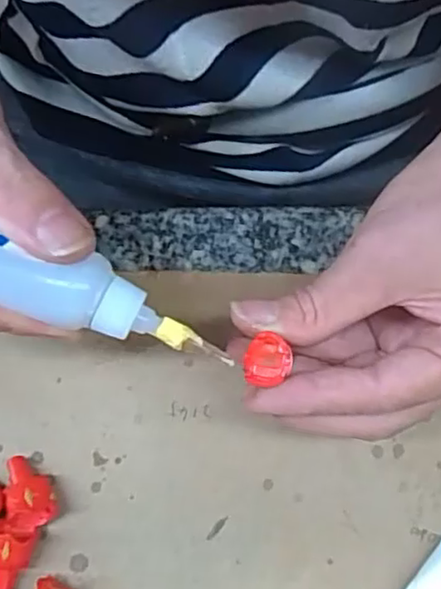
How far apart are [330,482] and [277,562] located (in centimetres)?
3.5

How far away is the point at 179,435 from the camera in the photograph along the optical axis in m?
0.255

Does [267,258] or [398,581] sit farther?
[267,258]

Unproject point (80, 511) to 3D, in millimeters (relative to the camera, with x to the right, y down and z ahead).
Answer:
(-52, 82, 252)

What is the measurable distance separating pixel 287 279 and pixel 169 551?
115 mm

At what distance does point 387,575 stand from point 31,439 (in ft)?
0.475

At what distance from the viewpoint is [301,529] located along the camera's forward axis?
24.0 cm

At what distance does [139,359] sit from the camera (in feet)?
0.864

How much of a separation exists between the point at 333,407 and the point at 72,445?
0.112m

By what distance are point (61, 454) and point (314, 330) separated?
0.116 m

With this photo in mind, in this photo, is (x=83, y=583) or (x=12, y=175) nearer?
(x=12, y=175)

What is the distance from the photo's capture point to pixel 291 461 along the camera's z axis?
0.247m

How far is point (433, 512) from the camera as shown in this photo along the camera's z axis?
23.5 cm

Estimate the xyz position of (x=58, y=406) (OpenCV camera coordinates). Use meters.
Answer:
(-0.063, 0.044, 0.263)

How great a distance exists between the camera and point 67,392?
264 millimetres

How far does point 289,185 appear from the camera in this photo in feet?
1.261

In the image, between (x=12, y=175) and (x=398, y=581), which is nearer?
(x=12, y=175)

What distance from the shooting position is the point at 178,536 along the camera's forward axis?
0.806 feet

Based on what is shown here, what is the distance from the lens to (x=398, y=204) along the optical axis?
0.203 meters

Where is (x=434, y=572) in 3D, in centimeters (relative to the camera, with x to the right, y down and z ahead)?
(7.7, 9.9, 22.3)

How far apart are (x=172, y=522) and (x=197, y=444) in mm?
30

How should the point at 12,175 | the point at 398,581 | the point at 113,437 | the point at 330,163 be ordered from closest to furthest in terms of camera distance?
the point at 12,175
the point at 398,581
the point at 113,437
the point at 330,163

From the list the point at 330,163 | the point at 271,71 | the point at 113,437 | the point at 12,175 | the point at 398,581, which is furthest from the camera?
the point at 330,163
